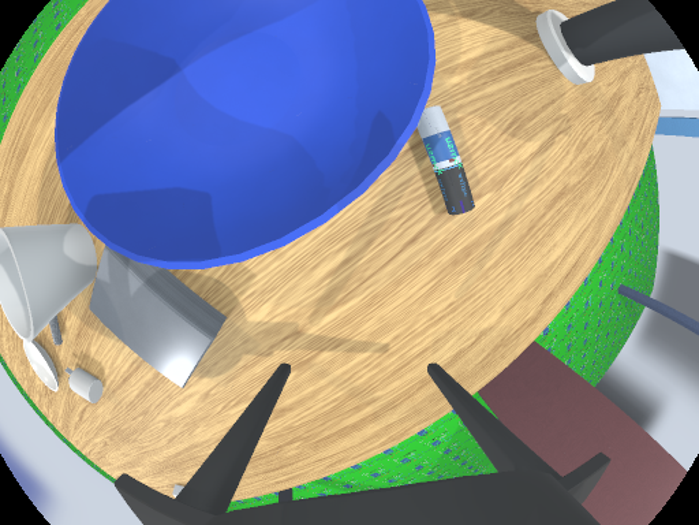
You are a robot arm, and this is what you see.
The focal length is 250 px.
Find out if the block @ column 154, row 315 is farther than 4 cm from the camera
yep

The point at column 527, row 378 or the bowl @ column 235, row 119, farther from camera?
The more distant is the point at column 527, row 378.

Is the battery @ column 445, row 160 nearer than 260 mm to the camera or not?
yep

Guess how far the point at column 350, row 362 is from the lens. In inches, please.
Maybe 6.7 in.

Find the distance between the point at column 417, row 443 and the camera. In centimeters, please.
Estimated at 139.4 cm.

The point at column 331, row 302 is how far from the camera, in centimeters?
About 15.5 cm from the camera.

